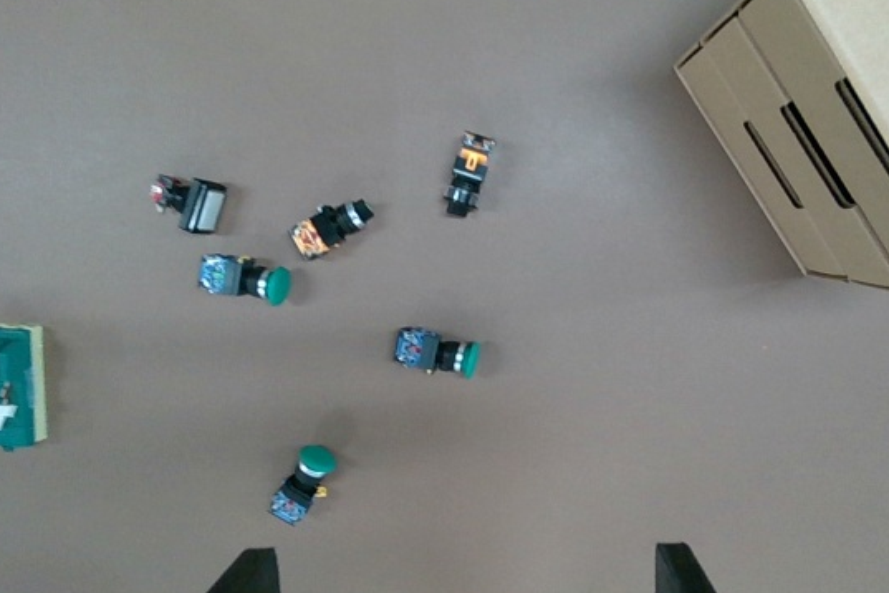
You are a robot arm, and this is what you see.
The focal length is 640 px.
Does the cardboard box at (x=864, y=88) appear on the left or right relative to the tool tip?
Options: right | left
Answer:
right
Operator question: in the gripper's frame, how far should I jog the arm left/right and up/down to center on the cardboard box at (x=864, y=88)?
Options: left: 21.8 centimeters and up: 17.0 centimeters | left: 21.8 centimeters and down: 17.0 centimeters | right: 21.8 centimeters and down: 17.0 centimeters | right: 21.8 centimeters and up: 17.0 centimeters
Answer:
right: 21.8 centimeters and up: 17.0 centimeters
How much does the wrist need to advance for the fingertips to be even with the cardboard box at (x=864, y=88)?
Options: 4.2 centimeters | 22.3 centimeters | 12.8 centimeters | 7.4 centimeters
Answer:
22.3 centimeters
